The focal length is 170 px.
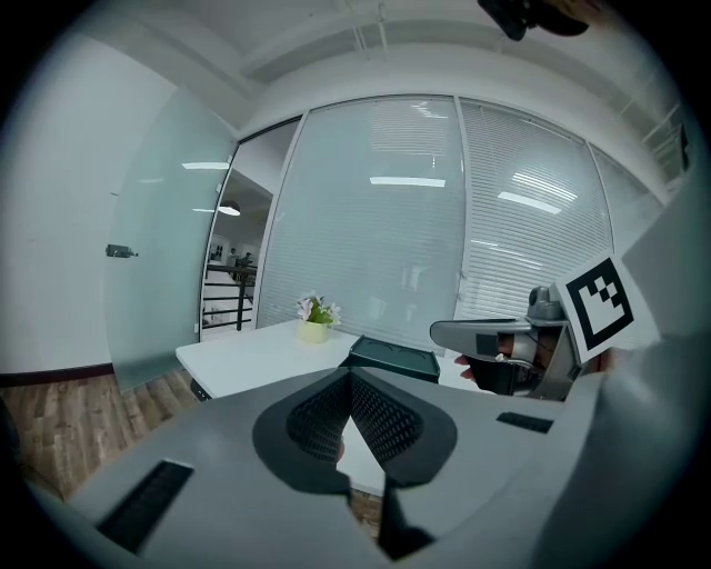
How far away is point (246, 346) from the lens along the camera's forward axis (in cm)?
47.6

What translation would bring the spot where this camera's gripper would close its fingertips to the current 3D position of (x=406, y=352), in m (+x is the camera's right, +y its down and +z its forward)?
(0.156, 0.166, 0.391)

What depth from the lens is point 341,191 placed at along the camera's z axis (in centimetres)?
88.7

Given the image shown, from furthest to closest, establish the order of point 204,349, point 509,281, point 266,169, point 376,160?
point 266,169
point 376,160
point 509,281
point 204,349

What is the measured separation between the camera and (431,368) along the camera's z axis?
413mm

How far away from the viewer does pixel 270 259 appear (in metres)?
1.019

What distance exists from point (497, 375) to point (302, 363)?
0.468 m

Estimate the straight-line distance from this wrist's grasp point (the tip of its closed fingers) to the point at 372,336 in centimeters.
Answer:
72.9

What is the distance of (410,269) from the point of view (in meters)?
0.763

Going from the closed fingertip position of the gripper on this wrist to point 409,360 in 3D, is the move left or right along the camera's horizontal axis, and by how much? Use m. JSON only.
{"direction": "right", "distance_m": 0.152}

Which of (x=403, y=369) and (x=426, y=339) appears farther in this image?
(x=426, y=339)

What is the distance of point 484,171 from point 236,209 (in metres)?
2.745

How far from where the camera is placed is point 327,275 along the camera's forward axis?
89.2 cm

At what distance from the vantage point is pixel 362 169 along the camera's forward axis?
33.66 inches

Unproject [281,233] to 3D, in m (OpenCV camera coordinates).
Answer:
(-0.468, -0.323, 1.000)

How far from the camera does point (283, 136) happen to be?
1.369 meters

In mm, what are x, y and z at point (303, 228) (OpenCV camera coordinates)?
(-304, -335, 951)

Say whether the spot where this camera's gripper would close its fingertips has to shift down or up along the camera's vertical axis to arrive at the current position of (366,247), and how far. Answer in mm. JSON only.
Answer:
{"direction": "up", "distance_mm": 241}

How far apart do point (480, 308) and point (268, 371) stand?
85.6cm

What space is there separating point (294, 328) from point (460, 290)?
0.779m

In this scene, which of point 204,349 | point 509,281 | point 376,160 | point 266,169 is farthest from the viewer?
point 266,169

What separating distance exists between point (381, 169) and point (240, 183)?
2.358 metres

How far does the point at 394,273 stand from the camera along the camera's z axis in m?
0.784

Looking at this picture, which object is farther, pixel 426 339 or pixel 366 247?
pixel 366 247

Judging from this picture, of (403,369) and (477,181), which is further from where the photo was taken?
(477,181)

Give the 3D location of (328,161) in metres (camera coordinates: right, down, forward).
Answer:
(-0.169, -0.787, 0.927)

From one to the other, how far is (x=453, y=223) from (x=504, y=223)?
0.274 meters
